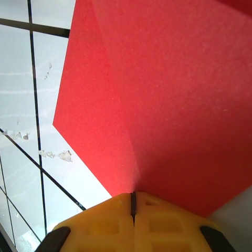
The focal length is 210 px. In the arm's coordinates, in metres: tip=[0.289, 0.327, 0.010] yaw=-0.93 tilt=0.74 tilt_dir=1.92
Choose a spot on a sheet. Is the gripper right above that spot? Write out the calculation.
Sheet: at (183, 104)
Where the gripper would land: (137, 202)
Gap right in the image ≈ 0.021 m
Gap up in the image ≈ 0.047 m
Image right, in the arm's axes = (cos(yaw), sin(yaw)) = (cos(-0.93), sin(-0.93)) = (0.598, -0.802)
Image up, in the arm's axes = (-sin(yaw), cos(yaw)) = (0.802, 0.598)
Move = gap right · image right + gap up · image up = 0.021 · (0.598, -0.802) + 0.047 · (0.802, 0.598) = (0.050, 0.011) m
Goal = tip + move = (0.289, 0.327) + (0.050, 0.011) = (0.339, 0.338) m
Distance to move = √(0.050² + 0.011²) = 0.051 m
Lined up (within 0.02 m)? 0.051 ≥ 0.02, so no
